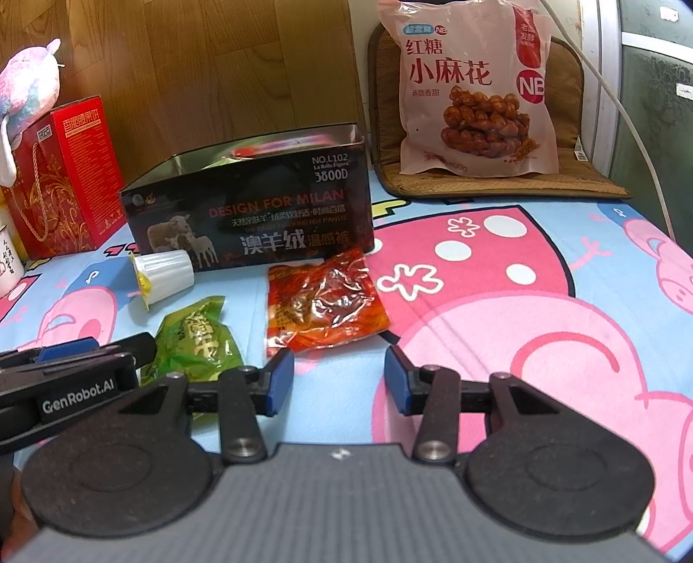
What's the additional depth of point (229, 177) compared with point (478, 353)? Roughly is fine. Spell it out. -> Two inches
Point (533, 132) is how far from point (229, 177)? Roughly is fine. Spell it out. -> Fourteen inches
Can you see whether point (437, 245) or point (533, 132) is farther from the camera? -> Point (533, 132)
Between point (537, 297) and point (591, 208), which is at greater depth? -> Point (591, 208)
If I'm looking through this camera, how far away is point (472, 109)? Roughly is fine. Spell it out. -> Twelve inches
For the log: distance between point (591, 208) and point (478, 353)? Roughly is fine. Spell it out. -> Eleven inches
what's the real distance point (437, 245) to point (537, 297)
Roughly is fine. Spell it out. -> Four inches
